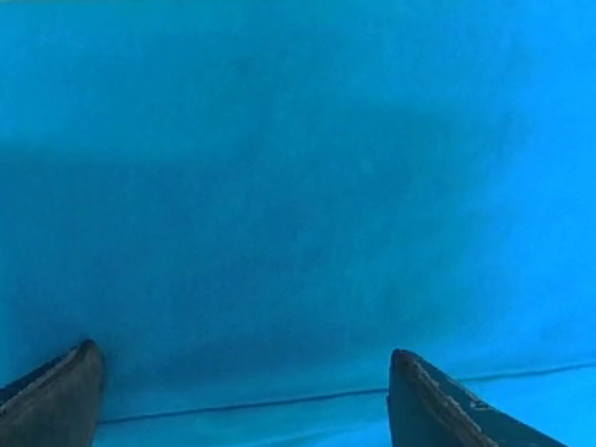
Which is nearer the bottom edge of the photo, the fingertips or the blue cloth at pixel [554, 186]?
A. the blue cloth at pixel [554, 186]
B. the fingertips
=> B
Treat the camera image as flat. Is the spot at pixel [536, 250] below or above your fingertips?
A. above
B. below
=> A
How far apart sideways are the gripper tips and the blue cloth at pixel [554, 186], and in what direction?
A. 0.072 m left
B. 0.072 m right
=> B
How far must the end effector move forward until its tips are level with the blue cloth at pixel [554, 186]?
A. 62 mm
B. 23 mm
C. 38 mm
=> C
